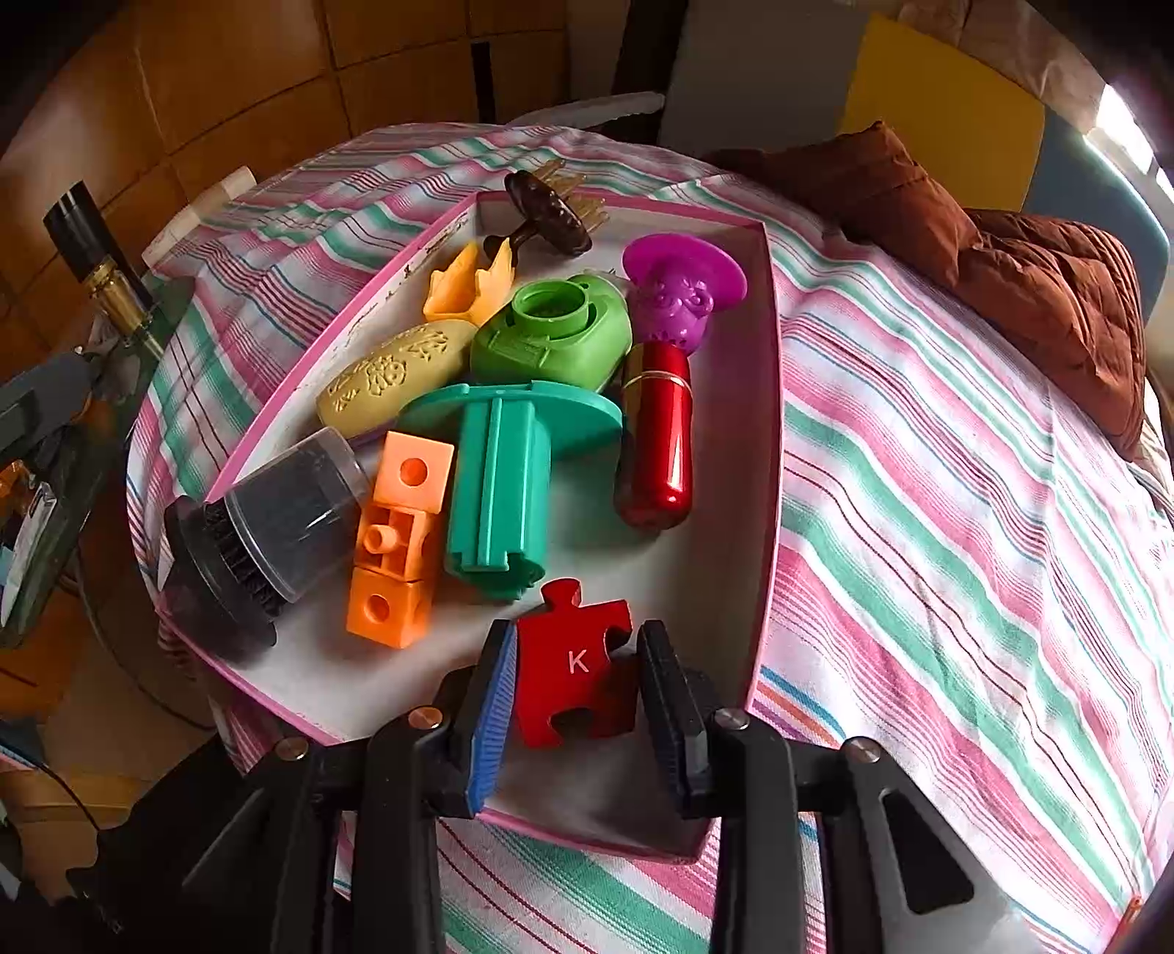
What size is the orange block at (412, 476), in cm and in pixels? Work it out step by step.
Physical span ≈ 1.9 cm
Edges: (406, 507), (420, 437)
Apparent span = √((420 - 406)² + (507 - 437)²) = 71 px
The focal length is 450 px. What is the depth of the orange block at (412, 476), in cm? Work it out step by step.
Depth = focal length · physical span / apparent span = 450 · 1.9 / 71 = 12.0 cm
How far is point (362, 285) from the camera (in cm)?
24.0
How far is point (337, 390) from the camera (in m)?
0.151
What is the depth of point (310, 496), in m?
0.117
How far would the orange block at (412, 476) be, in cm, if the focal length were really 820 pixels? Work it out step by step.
Depth = focal length · physical span / apparent span = 820 · 1.9 / 71 = 21.9 cm
